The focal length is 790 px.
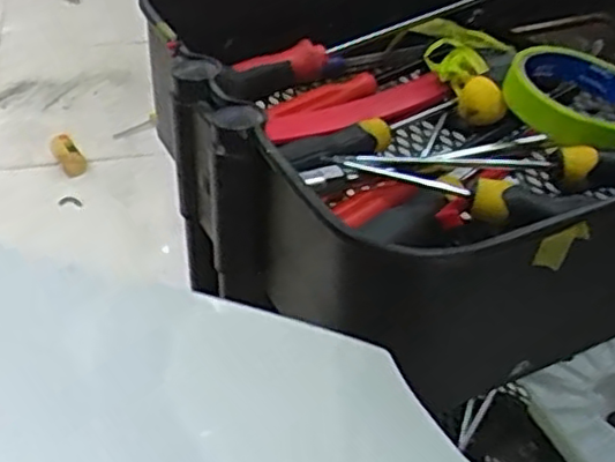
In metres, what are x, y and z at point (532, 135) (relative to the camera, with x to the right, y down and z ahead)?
(0.124, -0.052, 0.431)

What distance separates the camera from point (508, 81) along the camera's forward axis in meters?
0.461

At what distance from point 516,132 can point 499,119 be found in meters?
0.015

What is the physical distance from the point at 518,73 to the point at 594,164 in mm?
90

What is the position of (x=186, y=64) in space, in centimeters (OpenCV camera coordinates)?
(-6.1, -8.4, 39.8)

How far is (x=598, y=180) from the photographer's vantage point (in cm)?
39.7

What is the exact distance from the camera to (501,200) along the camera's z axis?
1.277 ft

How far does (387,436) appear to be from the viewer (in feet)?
0.490

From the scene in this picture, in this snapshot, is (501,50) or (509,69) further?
(501,50)

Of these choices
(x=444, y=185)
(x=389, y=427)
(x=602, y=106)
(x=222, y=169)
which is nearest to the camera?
(x=389, y=427)

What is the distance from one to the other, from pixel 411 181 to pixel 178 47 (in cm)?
13.7

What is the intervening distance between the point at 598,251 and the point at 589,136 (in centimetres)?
6.2

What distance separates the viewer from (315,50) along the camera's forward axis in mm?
509

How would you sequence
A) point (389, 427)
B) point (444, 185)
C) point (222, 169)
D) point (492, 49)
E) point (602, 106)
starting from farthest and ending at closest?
point (492, 49), point (602, 106), point (444, 185), point (222, 169), point (389, 427)

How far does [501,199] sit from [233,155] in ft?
0.454

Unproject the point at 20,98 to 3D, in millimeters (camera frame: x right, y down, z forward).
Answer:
(-796, -366, 2196)

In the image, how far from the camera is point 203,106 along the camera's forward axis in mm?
370

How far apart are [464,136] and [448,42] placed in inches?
2.98

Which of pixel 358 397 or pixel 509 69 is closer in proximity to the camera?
pixel 358 397

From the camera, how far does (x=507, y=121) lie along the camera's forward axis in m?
0.451

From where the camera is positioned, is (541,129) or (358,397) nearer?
(358,397)

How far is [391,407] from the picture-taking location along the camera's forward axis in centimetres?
14.6

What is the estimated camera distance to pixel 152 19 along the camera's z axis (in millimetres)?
431
